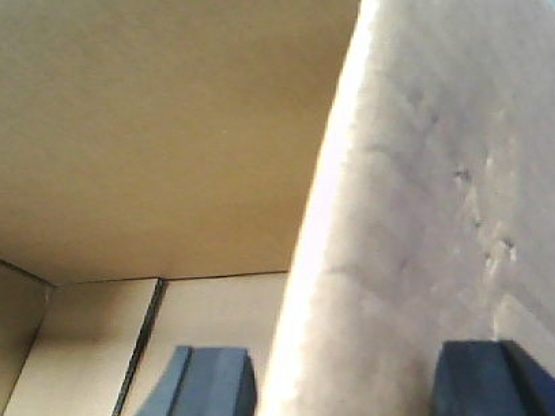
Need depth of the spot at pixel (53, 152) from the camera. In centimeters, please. The spot at pixel (53, 152) sits about 32.2 centimeters away.
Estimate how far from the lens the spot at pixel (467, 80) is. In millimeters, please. Roughly 134 millimeters from the viewpoint.
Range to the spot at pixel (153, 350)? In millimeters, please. Close to 415 millimeters.
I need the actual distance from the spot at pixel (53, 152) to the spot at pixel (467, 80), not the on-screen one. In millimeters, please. Roughly 236 millimeters in a straight line.
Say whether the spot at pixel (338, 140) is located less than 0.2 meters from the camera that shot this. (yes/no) yes
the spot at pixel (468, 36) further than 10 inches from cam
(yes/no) no
